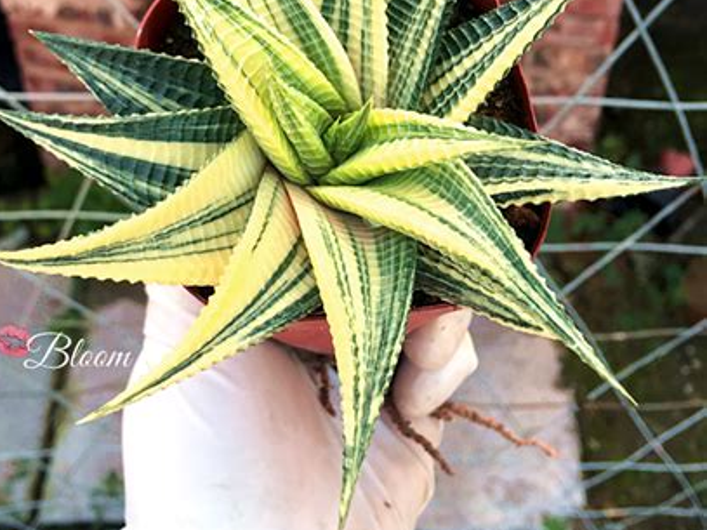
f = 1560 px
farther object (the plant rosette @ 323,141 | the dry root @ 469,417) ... dry root
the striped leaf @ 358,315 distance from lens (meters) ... 0.31
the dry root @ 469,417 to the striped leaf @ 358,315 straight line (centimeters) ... 12
